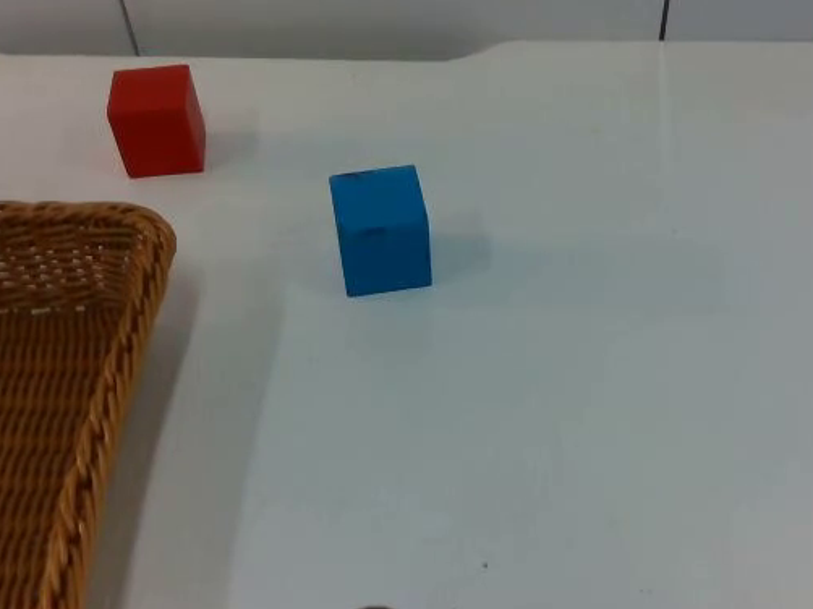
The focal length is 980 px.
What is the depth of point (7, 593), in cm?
43.3
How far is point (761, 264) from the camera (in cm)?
57.3
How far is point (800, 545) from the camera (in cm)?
45.0
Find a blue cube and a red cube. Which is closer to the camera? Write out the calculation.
Blue cube: at (378, 204), depth ≈ 53.2 cm
Red cube: at (154, 115), depth ≈ 61.1 cm
Compare the depths: 53.2 < 61.1
Answer: blue cube
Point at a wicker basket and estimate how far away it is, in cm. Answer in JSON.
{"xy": [47, 292], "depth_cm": 54.0}
